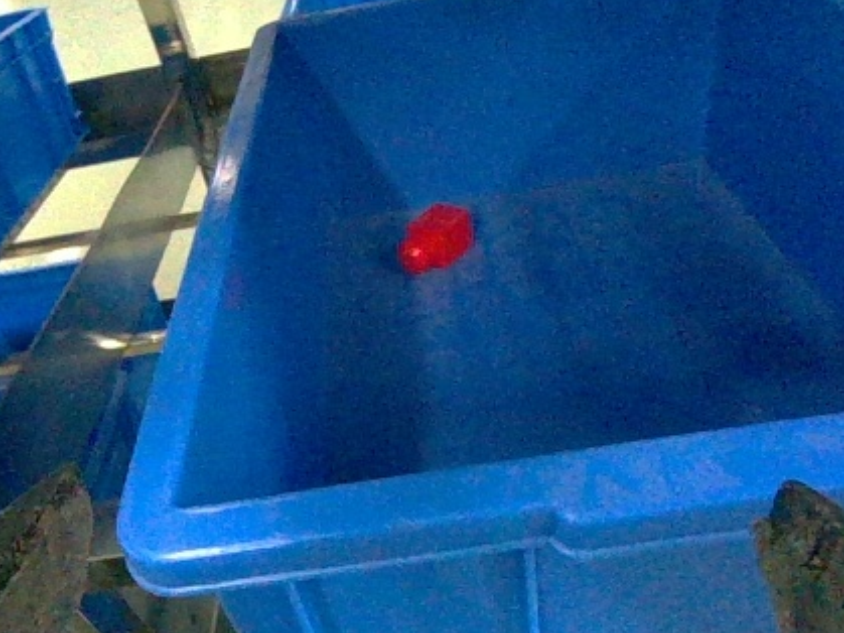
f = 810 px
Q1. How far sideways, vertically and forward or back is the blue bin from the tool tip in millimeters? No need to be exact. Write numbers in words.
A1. right twenty-six millimetres, then down seventy millimetres, then forward seventy-three millimetres

